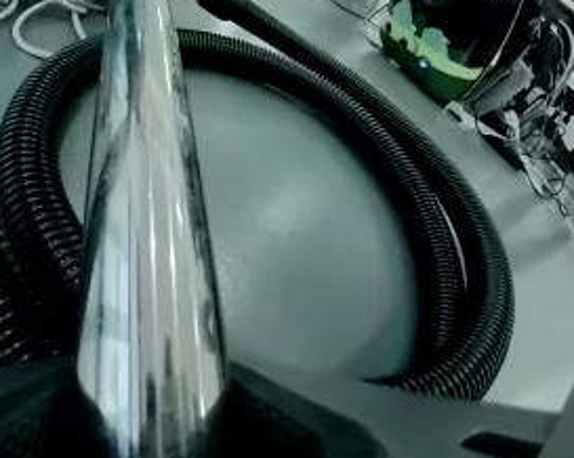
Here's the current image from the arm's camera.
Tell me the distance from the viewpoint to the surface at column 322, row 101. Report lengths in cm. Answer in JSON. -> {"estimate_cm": 36.9}
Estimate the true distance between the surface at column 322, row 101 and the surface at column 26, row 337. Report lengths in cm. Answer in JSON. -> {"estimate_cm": 36.6}
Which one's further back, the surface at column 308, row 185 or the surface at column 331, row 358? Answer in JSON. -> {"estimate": "surface at column 308, row 185"}
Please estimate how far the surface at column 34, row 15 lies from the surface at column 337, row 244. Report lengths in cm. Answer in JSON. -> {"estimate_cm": 39.8}
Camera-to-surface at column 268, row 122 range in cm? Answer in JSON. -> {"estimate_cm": 32.9}
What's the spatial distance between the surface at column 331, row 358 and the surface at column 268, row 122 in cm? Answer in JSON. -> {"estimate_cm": 22.9}
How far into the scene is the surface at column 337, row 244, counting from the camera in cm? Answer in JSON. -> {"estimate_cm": 27.9}
